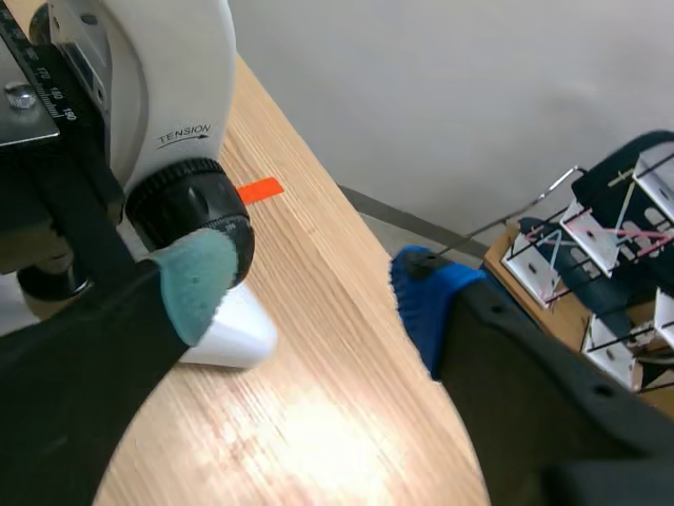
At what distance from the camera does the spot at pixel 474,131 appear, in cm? Around 118.6 cm.
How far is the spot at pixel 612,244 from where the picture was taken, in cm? Around 95.5 cm.
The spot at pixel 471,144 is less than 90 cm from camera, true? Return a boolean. False
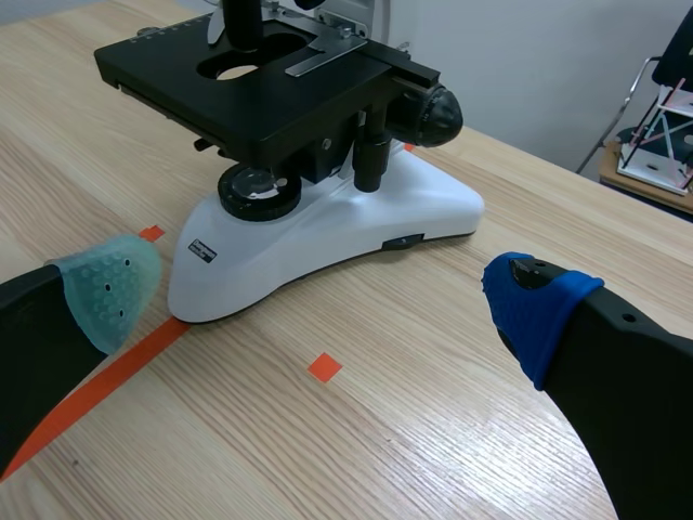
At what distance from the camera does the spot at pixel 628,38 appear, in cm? Around 121.5 cm.
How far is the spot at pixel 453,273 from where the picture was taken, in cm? Around 40.4 cm.
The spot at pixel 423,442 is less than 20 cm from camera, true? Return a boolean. False
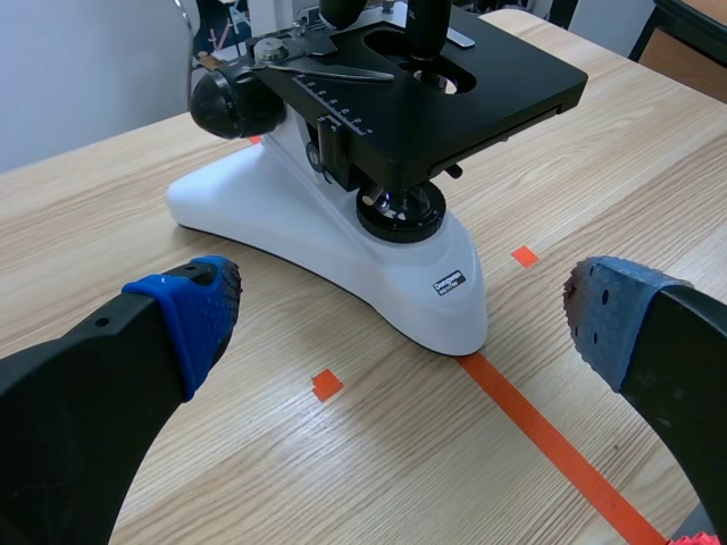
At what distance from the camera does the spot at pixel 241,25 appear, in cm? Around 121.6 cm.
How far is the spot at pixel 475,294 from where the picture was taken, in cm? Around 32.4 cm.
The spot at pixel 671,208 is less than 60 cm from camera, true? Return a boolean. True
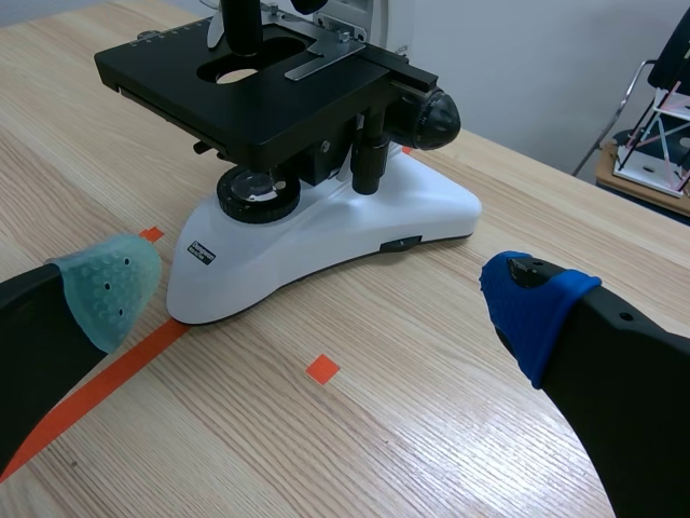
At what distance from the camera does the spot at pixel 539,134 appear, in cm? Around 142.4 cm.
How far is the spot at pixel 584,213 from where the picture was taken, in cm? Around 48.5 cm.
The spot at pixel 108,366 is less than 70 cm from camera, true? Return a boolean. True
